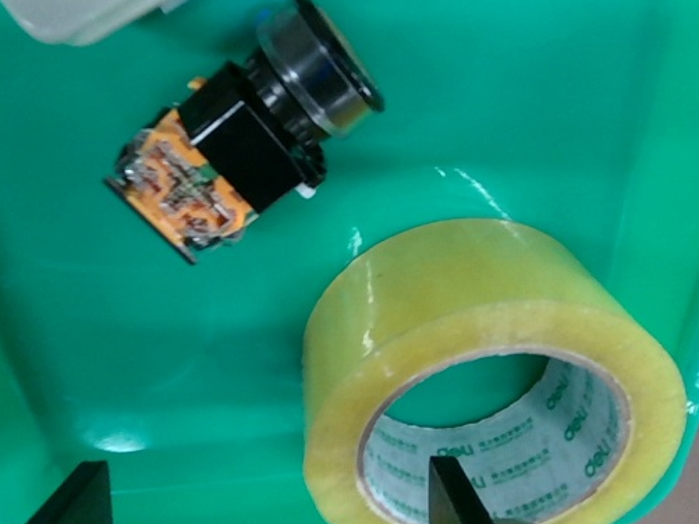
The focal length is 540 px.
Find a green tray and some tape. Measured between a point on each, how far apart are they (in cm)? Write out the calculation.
Green tray: at (560, 64), depth ≈ 14.7 cm
Tape: at (449, 294), depth ≈ 14.5 cm
Gap in the image plane ≈ 7.1 cm
Depth gap = 14.7 − 14.5 = 0.2 cm
Total distance = √(gap in the image plane² + depth gap²) = √(7.1² + 0.2²) = 7.1 cm
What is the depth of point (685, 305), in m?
0.171
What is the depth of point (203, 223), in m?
0.140
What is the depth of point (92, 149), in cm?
15.4
